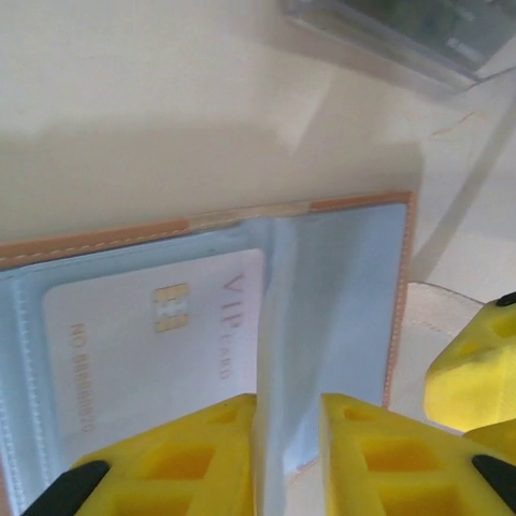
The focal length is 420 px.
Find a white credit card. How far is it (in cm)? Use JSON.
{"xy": [152, 346], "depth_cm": 10.0}
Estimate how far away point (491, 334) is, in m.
0.114
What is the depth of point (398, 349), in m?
0.192
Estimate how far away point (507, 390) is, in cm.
10.9
